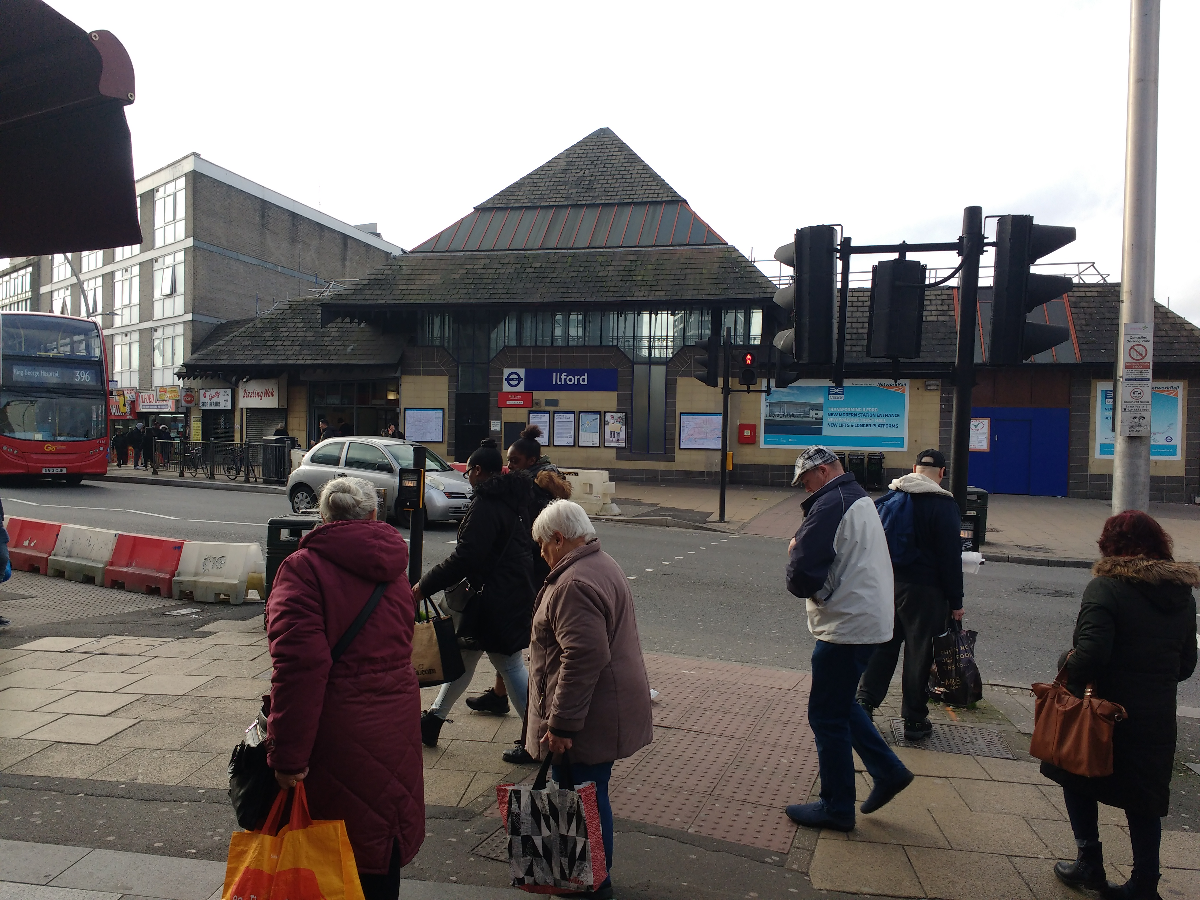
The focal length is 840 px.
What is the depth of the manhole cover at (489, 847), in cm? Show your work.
Opposite edges: (471, 852), (508, 852)
Real size ≈ 15.8 cm
Size in the image = 508 - 471 = 37 px
Depth = focal length * real size / size in the image = 840 * 15.8 / 37 = 358.7 cm
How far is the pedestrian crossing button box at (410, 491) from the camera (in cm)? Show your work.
Opposite edges: (413, 467), (409, 510)
Real size ≈ 29.7 cm
Size in the image = sqrt((413 - 409)^2 + (510 - 467)^2) = 43 px
Depth = focal length * real size / size in the image = 840 * 29.7 / 43 = 580.2 cm
